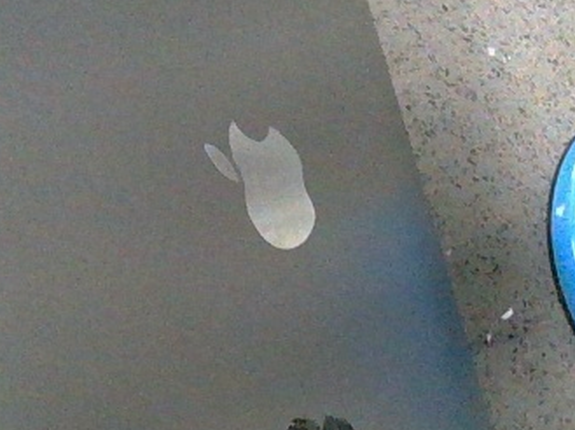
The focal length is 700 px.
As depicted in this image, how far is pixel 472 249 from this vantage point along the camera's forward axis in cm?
26.3

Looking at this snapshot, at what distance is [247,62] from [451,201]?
0.302ft

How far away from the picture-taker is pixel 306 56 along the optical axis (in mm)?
252

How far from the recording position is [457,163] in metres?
0.273

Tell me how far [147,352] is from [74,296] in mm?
26

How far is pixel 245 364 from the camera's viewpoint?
206mm

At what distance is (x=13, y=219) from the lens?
183 mm

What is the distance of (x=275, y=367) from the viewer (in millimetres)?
210

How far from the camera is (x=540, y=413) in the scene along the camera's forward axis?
25.2 cm

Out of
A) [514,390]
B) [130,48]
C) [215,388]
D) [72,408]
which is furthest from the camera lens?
[514,390]

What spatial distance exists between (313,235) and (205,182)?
4.0cm

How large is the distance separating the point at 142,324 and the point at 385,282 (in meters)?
0.085

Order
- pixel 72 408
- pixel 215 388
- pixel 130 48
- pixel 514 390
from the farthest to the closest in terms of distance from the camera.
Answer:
pixel 514 390
pixel 130 48
pixel 215 388
pixel 72 408

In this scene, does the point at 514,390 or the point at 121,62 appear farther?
the point at 514,390

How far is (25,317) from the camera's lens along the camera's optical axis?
0.176 m

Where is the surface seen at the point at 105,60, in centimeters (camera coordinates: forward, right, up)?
(21.7, -5.6, 4.7)

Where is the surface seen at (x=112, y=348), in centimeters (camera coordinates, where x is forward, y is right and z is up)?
(18.8, -4.8, -3.7)

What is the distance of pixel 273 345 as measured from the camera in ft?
0.697

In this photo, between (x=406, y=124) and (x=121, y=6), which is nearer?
(x=121, y=6)

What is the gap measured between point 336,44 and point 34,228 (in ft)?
0.425

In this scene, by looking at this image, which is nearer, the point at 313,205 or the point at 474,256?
the point at 313,205

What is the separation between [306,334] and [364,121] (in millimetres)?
81

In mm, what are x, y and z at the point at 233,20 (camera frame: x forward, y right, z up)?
(245, -19, 66)
